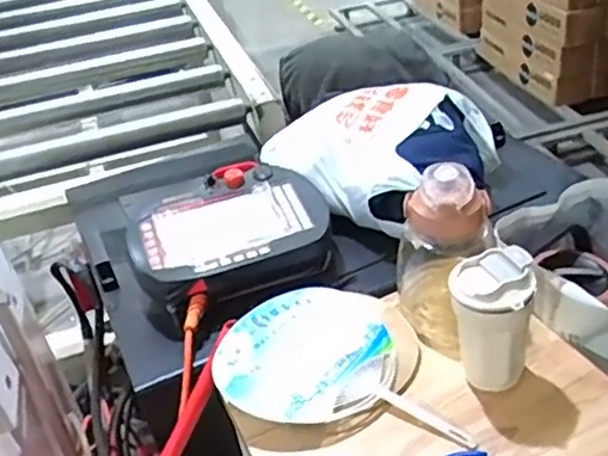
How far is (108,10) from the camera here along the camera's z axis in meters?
2.086

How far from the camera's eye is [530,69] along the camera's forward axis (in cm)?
241.0

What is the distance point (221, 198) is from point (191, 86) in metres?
1.500

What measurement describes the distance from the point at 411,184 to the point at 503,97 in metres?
2.015

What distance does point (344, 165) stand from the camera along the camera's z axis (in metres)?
1.020

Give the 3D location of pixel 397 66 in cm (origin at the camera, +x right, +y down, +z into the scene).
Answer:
(17.7, -30.7, 127.9)

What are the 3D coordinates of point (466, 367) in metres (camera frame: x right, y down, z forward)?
(0.188, 0.161, 0.776)

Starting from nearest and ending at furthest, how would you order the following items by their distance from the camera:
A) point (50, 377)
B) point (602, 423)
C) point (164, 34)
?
point (602, 423) → point (50, 377) → point (164, 34)

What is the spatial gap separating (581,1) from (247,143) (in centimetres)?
143.6

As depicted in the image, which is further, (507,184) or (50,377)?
(50,377)

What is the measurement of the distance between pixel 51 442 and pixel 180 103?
5.340 feet

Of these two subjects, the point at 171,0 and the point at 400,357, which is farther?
the point at 171,0

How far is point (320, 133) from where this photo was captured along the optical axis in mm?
1104

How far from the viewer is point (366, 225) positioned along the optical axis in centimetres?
99.8

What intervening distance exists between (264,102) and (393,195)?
375 mm

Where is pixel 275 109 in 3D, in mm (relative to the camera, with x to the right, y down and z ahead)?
(-50, -210, 1200)

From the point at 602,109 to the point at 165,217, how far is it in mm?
1954

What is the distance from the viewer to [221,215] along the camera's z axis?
3.286 ft

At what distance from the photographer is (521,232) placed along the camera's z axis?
3.161 ft

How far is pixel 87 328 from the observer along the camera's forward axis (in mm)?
1277

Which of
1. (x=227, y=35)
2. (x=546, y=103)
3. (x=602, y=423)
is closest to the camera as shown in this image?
(x=602, y=423)

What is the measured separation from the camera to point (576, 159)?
2.285 m

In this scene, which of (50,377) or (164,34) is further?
(164,34)
